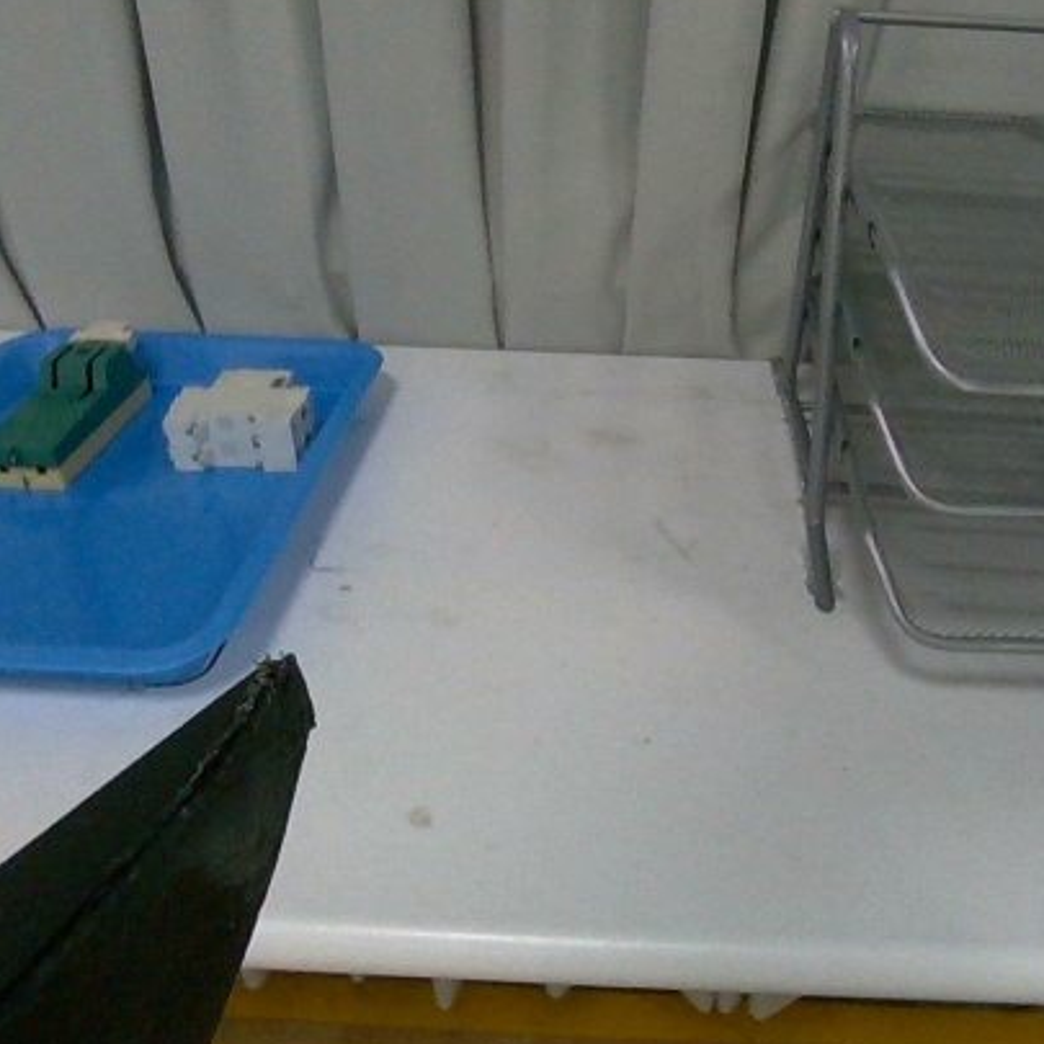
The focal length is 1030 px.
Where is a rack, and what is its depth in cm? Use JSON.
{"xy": [833, 287], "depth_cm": 49.5}
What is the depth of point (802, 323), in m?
0.68
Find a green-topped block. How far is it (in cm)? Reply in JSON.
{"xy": [60, 411], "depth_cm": 62.0}
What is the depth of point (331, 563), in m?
0.54
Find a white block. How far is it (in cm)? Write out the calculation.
Pixel: (238, 421)
Opposite edges: (163, 421), (315, 421)
Apparent size = 315 - 163 = 152 px
Real size ≈ 8.7 cm
Distance from the camera = focal length × real size / apparent size = 1030 × 8.7 / 152 = 59.0 cm
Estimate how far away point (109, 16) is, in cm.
62.3
